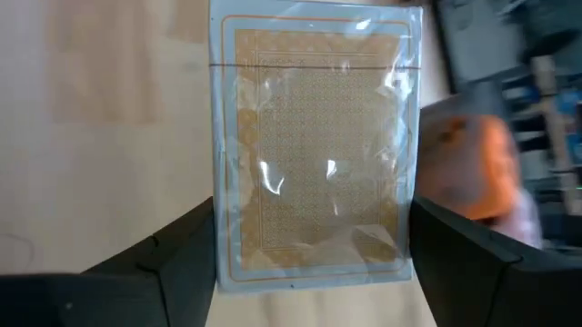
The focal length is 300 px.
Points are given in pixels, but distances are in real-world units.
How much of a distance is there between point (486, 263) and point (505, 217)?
265 millimetres

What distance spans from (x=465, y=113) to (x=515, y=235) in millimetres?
127

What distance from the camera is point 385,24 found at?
8.8cm

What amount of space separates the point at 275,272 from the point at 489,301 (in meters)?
0.06

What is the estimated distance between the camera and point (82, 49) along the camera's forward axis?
127 mm

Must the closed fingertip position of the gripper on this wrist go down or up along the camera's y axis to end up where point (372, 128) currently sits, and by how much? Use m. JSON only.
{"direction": "up", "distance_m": 0.028}

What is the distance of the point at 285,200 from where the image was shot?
0.291 ft

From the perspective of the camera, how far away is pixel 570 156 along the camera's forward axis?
2.52 meters

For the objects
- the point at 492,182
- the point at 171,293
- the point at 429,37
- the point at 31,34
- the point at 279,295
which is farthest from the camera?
the point at 429,37

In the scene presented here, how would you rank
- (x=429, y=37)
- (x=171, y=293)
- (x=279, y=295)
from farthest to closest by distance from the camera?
1. (x=429, y=37)
2. (x=279, y=295)
3. (x=171, y=293)

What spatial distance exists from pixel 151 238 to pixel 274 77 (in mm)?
54

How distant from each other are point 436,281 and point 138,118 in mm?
136

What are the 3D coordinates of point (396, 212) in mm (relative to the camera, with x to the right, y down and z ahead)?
(34, 16, 94)

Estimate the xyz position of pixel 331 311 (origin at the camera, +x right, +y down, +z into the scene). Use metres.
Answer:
(0.029, 0.105, 0.205)

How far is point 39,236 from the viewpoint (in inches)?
4.25

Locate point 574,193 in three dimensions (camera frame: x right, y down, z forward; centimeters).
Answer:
(240.7, 28.4, 247.2)

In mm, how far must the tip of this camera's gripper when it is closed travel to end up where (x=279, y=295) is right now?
94

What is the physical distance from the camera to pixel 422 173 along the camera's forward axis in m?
0.28

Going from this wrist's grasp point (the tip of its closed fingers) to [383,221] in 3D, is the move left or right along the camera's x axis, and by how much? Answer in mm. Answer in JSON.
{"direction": "right", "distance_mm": 19}

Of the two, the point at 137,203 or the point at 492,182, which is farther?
the point at 492,182

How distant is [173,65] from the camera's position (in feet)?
0.51

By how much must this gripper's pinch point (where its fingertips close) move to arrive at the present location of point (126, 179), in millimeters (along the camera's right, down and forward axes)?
(-83, -10, 22)

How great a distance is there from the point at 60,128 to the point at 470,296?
0.491 feet

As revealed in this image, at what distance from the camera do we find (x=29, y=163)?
0.11 metres

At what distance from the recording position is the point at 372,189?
0.09m

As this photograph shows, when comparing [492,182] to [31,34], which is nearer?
[31,34]

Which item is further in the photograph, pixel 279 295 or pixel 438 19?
pixel 438 19
